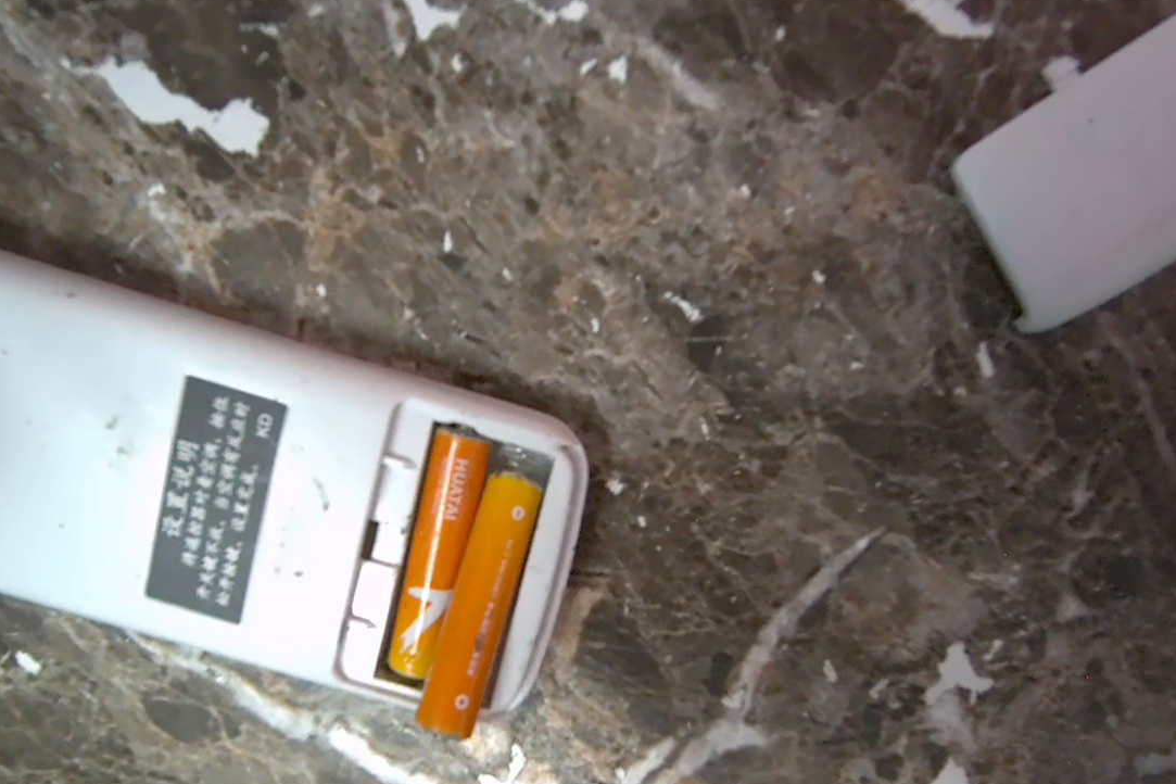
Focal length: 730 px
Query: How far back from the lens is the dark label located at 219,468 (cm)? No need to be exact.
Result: 12
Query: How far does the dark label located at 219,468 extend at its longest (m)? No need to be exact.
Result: 0.04
